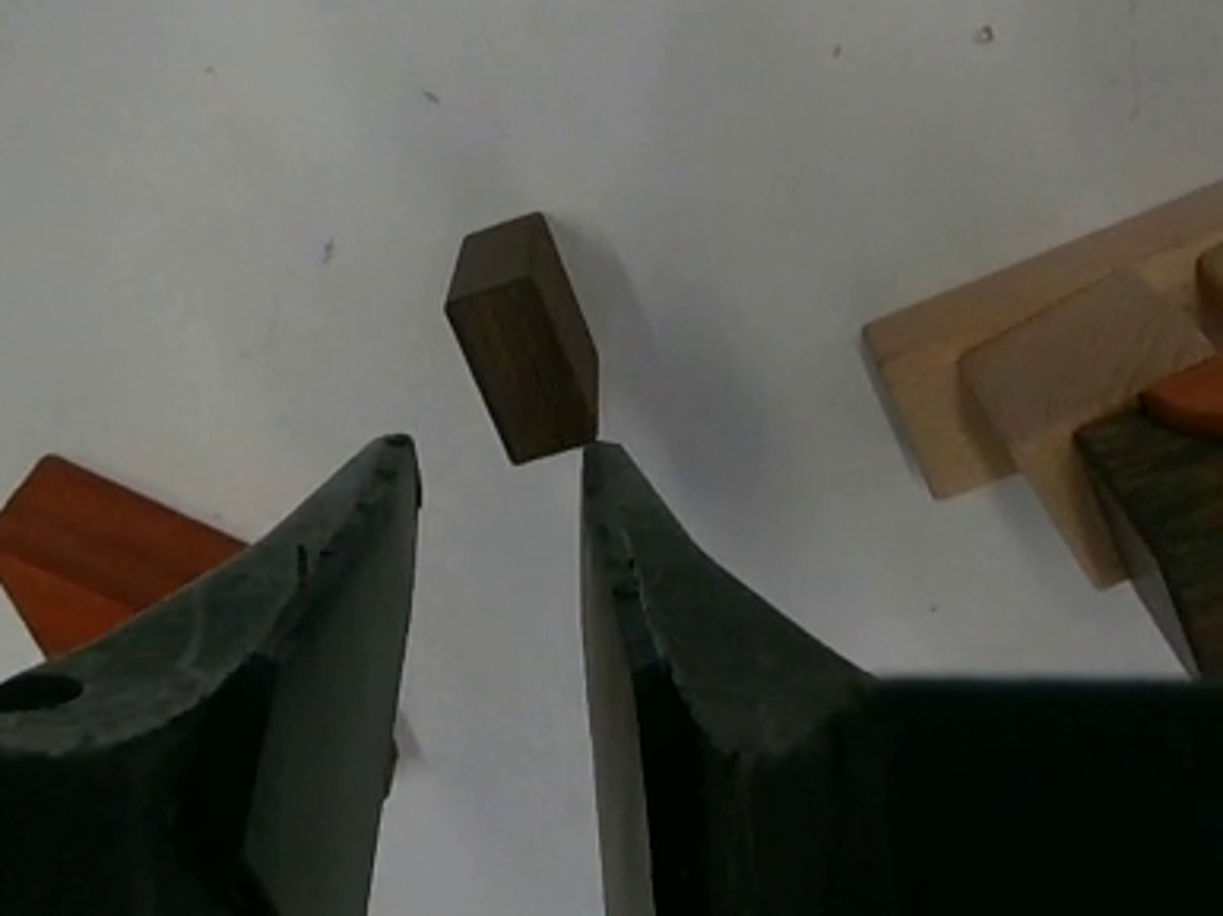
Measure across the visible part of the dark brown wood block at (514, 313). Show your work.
Physical size ≈ 3.8 cm
Edges: (483, 233), (567, 449)
Apparent size = √((567 - 483)² + (449 - 233)²) = 232 px
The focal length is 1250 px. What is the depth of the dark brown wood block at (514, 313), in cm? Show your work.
Distance from the camera = focal length · physical size / apparent size = 1250 · 3.8 / 232 = 20.5 cm
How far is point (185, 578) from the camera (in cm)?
22.6
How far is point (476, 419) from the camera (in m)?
0.227
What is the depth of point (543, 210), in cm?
21.0
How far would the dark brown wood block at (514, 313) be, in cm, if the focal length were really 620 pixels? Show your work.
Distance from the camera = focal length · physical size / apparent size = 620 · 3.8 / 232 = 10.2 cm
